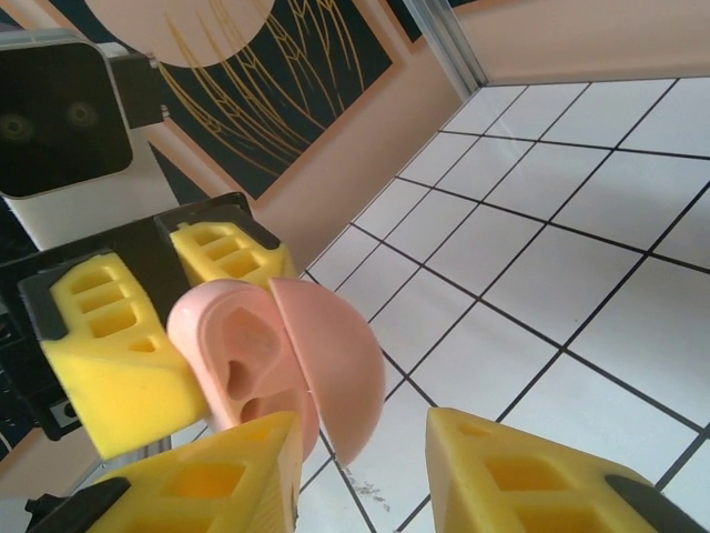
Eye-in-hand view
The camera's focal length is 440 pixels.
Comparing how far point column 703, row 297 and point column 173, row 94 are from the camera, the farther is point column 173, row 94.
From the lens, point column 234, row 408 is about 9.2 centimetres away.
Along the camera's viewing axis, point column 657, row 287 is 31.5 centimetres out.
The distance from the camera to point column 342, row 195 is 72.8 centimetres.
